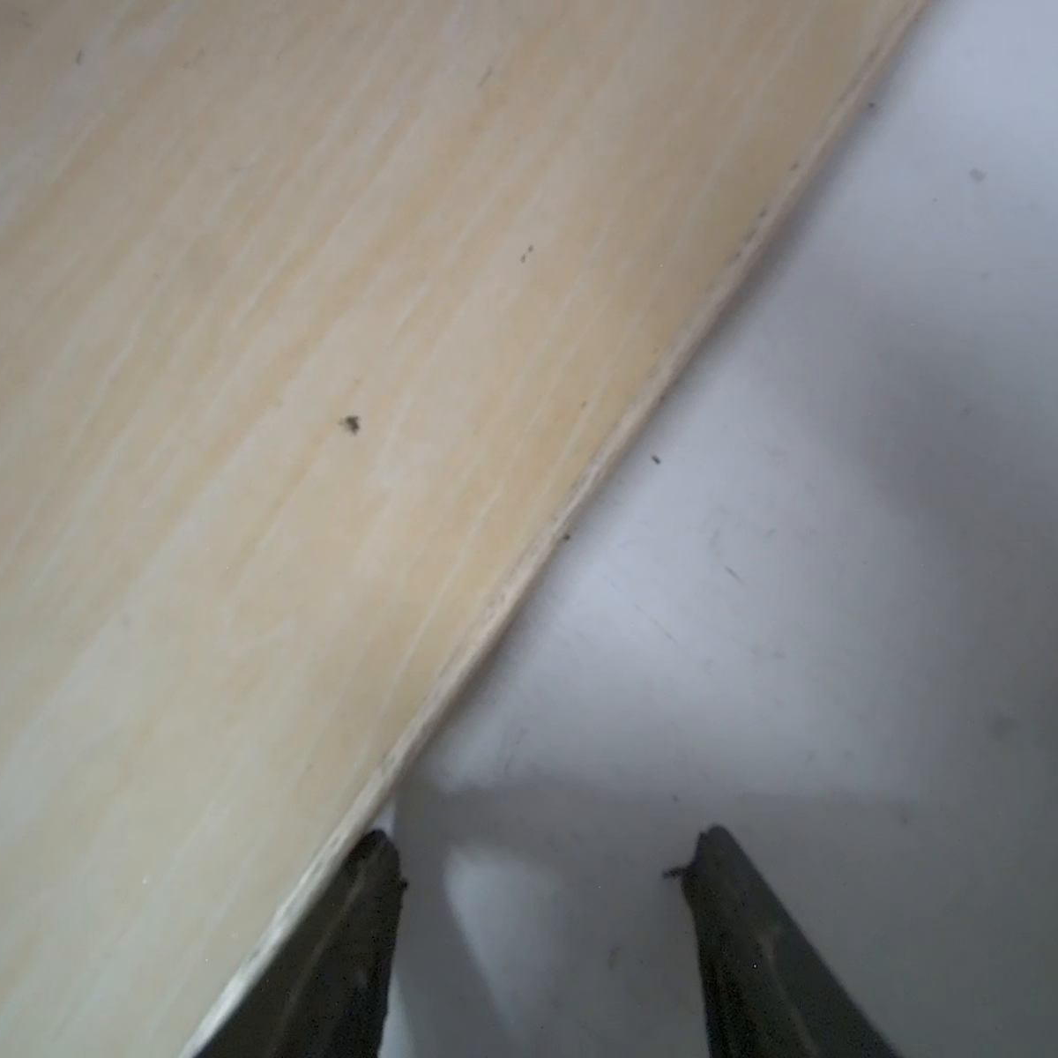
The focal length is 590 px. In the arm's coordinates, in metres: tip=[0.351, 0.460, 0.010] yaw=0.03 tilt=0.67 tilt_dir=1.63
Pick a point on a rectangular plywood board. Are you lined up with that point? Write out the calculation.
Rectangular plywood board: pixel (207, 314)
Going straight down, the gripper lands at: (550, 861)
Offset right in the image ≈ -0.057 m
Offset up in the image ≈ 0.082 m
Image right, in the arm's axes = (cos(yaw), sin(yaw)) = (cos(0.03), sin(0.03)) = (1.000, 0.030)
Image up, in the arm's axes = (-sin(yaw), cos(yaw)) = (-0.030, 1.000)
Move = offset right × image right + offset up × image up = -0.057 × (1.000, 0.030) + 0.082 × (-0.030, 1.000) = (-0.059, 0.080) m
Goal = tip + move = (0.351, 0.460) + (-0.059, 0.080) = (0.292, 0.540) m
Length of the move = √((-0.059)² + 0.080²) = 0.099 m
Lined up (within 0.02 m)? 0.099 ≥ 0.02, so no
